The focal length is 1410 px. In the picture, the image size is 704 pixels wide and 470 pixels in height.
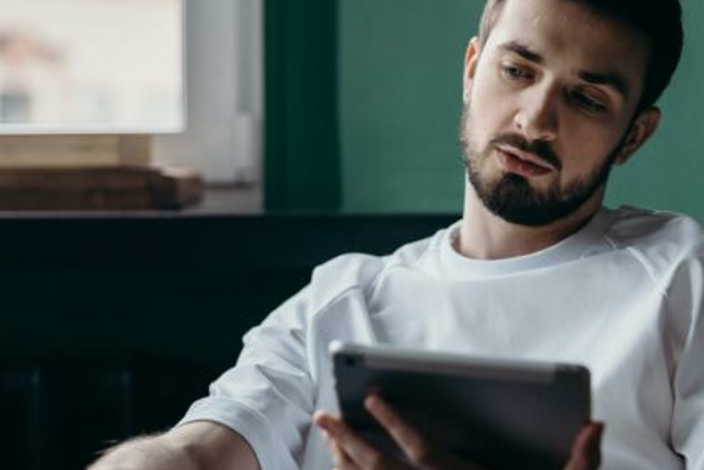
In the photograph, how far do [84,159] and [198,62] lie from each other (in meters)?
0.27

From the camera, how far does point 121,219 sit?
2051mm

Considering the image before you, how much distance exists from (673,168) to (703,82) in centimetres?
12

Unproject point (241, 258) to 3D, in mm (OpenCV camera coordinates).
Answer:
(-160, 34, 2053)

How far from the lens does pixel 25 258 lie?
209 cm

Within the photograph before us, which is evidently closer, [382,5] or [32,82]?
[382,5]

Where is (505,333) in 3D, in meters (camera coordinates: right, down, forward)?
(0.16, 0.10, 1.45)

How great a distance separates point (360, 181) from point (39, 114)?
0.64 metres

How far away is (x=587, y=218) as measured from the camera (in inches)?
59.9

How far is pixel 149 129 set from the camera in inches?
93.6

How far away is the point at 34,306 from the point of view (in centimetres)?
226

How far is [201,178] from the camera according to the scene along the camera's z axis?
2.25 m

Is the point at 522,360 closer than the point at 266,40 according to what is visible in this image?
Yes

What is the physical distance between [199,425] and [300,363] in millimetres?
163

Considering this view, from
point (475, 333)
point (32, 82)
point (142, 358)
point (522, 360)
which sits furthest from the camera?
point (32, 82)

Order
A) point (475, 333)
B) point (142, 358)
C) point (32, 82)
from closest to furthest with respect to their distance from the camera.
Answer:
1. point (475, 333)
2. point (142, 358)
3. point (32, 82)

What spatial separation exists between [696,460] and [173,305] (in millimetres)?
1090

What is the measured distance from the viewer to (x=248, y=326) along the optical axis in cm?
218

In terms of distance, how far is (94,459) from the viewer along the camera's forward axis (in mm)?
1984

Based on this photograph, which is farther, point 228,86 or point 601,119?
point 228,86

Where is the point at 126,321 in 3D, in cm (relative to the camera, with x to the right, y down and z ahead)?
(-35, 14, 222)

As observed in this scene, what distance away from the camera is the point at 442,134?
2.08 m

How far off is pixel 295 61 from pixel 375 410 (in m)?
1.20
